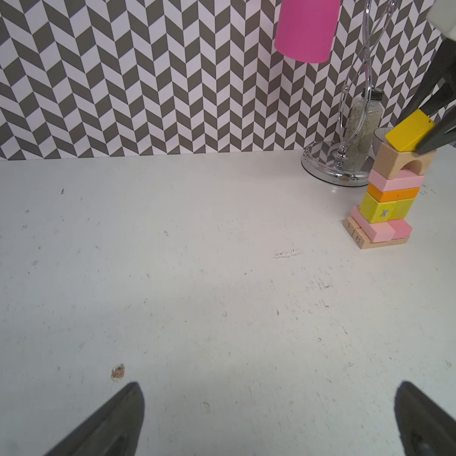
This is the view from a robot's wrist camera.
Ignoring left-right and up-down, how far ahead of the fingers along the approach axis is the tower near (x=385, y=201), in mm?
252mm
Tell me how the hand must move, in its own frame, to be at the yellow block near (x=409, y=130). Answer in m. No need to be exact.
0.16m right; 0.07m up; 0.25m forward
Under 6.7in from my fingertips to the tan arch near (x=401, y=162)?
nope
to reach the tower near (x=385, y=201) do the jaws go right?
yep
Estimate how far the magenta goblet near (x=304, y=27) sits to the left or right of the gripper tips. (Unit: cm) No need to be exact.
6cm right
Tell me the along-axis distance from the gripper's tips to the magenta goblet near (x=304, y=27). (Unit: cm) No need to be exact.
36cm
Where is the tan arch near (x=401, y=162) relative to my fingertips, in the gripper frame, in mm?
157mm right; 42mm up; 239mm forward
